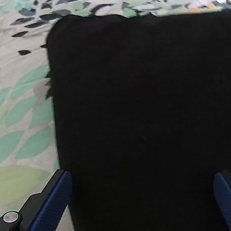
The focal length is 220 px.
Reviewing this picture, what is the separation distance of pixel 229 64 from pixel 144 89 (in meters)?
0.076

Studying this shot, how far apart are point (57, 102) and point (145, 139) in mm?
81

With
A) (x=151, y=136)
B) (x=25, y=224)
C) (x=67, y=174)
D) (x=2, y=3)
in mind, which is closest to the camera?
(x=25, y=224)

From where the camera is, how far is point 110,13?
286 mm

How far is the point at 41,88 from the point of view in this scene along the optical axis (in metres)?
0.224

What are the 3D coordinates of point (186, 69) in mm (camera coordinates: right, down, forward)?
(56, -37, 163)

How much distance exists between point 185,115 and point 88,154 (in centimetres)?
7.2

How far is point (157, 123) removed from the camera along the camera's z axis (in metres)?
0.148

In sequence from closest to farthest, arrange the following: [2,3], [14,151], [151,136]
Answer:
[151,136] → [14,151] → [2,3]

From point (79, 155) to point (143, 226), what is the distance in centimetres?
6.4

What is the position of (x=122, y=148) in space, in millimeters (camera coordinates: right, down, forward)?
(5, 22, 144)

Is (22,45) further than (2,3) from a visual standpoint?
No

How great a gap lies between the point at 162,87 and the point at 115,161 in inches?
2.55

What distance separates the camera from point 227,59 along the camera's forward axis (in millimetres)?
162

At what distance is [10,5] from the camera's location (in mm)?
355

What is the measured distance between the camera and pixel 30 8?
0.335 m

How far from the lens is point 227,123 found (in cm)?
13.8

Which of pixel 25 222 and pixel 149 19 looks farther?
pixel 149 19

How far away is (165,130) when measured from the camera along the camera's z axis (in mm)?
144

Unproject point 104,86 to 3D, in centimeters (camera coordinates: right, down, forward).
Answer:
(-0.9, -2.3, 17.0)

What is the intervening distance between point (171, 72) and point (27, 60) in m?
0.184

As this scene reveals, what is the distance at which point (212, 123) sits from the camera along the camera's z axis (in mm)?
140

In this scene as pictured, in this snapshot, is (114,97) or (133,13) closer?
(114,97)
